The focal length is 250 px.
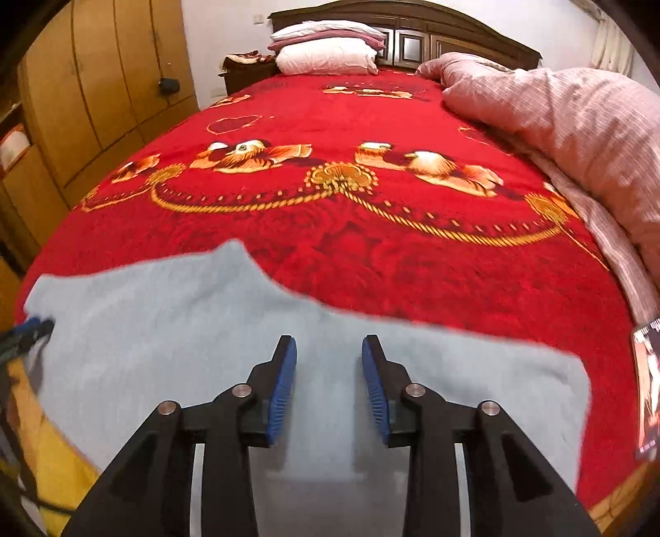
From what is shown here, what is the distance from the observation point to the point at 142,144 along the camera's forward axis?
1.424 m

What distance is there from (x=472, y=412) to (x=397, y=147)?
0.356m

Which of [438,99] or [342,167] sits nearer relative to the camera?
[342,167]

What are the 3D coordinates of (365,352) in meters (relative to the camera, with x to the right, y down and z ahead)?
(0.017, 0.037, 0.120)

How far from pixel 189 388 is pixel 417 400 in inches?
5.37

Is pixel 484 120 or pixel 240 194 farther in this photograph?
pixel 484 120

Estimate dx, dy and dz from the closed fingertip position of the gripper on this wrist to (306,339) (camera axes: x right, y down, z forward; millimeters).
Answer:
(-16, 1, 20)

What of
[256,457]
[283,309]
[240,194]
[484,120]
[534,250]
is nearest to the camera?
[256,457]

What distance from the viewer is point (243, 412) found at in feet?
0.229

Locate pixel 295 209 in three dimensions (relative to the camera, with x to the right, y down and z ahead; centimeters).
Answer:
(-3.3, -6.6, 23.9)

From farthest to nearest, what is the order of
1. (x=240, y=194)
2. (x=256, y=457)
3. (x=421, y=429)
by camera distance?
(x=240, y=194) > (x=256, y=457) > (x=421, y=429)

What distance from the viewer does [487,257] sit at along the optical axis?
0.639 ft

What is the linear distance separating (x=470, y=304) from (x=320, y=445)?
14.0 centimetres

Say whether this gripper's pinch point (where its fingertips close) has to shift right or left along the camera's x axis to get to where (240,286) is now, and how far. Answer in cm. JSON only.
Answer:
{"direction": "left", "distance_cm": 6.4}

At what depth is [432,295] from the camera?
17.4cm

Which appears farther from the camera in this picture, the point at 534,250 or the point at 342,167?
the point at 342,167

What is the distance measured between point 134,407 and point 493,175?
1.560 ft

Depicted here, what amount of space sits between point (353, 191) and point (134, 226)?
27.2cm

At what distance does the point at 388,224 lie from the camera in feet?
0.726

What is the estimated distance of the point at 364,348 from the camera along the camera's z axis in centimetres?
12.2

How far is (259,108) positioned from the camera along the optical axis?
578 millimetres

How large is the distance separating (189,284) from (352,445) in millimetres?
156

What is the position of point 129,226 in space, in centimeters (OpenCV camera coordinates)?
(-25.7, -6.5, 24.5)

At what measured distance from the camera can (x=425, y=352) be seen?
0.128 metres

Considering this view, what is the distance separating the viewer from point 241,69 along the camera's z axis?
127.2 centimetres

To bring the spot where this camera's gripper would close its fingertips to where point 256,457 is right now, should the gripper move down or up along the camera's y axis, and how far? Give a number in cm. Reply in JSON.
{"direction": "down", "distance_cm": 6.3}

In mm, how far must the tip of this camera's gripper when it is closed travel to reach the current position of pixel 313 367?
21
